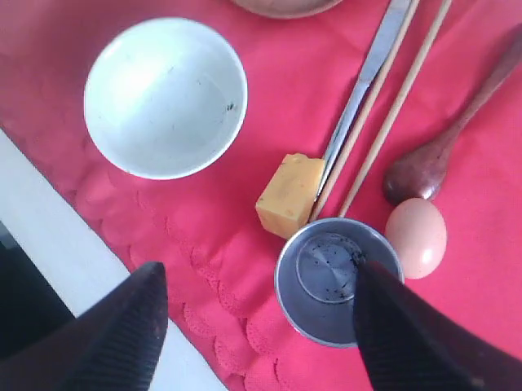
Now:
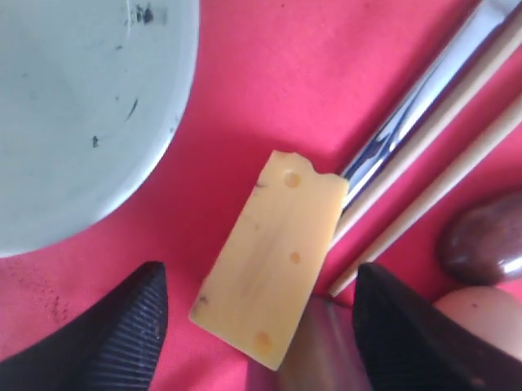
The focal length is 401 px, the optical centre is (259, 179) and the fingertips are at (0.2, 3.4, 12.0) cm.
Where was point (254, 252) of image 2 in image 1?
[283, 183]
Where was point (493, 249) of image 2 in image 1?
[405, 178]
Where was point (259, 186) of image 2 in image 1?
[282, 164]
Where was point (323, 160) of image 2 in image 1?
[312, 155]
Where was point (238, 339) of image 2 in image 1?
[278, 211]
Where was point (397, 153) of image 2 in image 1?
[345, 143]
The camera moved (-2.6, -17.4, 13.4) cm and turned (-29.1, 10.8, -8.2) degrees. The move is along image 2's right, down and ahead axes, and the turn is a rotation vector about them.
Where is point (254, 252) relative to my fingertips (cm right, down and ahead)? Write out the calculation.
In image 1: (283, 183)
Lens distortion: small
Without the rotation = (283, 183) rotated by (29.1, -10.8, 8.2) degrees = (219, -42)
Shift in y = -42 − 252 = -294 px
Pixels from centre = -42 − 179 = -221 px
Depth = (focal length × move down − pixels from centre × move ahead) ÷ shift = (401 × (-17.4) − (-221) × 13.4) ÷ (-294) = (-6977.4 − (-2961.4)) ÷ (-294) = -4016 ÷ (-294) = 13.7 cm
Right of the camera = (x − centre x) × depth ÷ focal length = (254 − 259) × 13.7 ÷ 401 = -0.2 cm
Down from the camera = (y − centre y) × depth ÷ focal length = (252 − 179) × 13.7 ÷ 401 = 2.5 cm
Offset = (right, down, depth) − fingertips = (-0.2, 2.5, 13.7) − (0.2, 3.4, 12.0) = (-0.4, -0.9, 1.7) cm
Between the fingers? no
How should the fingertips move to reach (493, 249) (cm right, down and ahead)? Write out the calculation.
In image 1: (405, 178)
Lens distortion: small
Without the rotation = (405, 178) rotated by (29.1, -10.8, 8.2) degrees = (350, -20)
Shift in y = -20 − 249 = -269 px
Pixels from centre = -20 − 179 = -199 px
Depth = (focal length × move down − pixels from centre × move ahead) ÷ shift = (401 × (-17.4) − (-199) × 13.4) ÷ (-269) = (-6977.4 − (-2666.6)) ÷ (-269) = -4310.8 ÷ (-269) = 16.0 cm
Right of the camera = (x − centre x) × depth ÷ focal length = (493 − 259) × 16.0 ÷ 401 = 9.3 cm
Down from the camera = (y − centre y) × depth ÷ focal length = (249 − 179) × 16.0 ÷ 401 = 2.8 cm
Offset = (right, down, depth) − fingertips = (9.3, 2.8, 16.0) − (0.2, 3.4, 12.0) = (9.1, -0.6, 4.0) cm
Between the fingers? no
